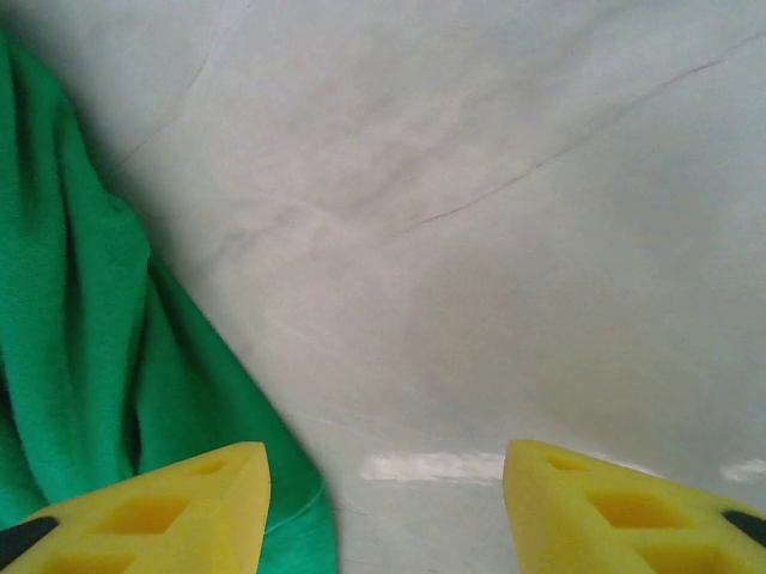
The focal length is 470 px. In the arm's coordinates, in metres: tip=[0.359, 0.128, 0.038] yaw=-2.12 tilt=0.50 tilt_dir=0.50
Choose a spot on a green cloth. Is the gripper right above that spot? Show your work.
Green cloth: at (123, 385)
Where the gripper would land: (429, 410)
Offset right in the picture ~ -0.076 m
Offset up in the picture ~ 0.004 m
Picture right, in the arm's axes = (cos(yaw), sin(yaw)) = (cos(-2.12), sin(-2.12)) = (-0.522, -0.853)
Picture up, in the arm's axes = (-sin(yaw), cos(yaw)) = (0.853, -0.522)
Move = offset right * picture right + offset up * picture up = -0.076 * (-0.522, -0.853) + 0.004 * (0.853, -0.522) = (0.043, 0.063) m
Goal = tip + move = (0.359, 0.128) + (0.043, 0.063) = (0.402, 0.191) m
Distance to move = sqrt(0.043**2 + 0.063**2) = 0.076 m
Lined up (within 0.02 m)? 0.076 >= 0.02, so no
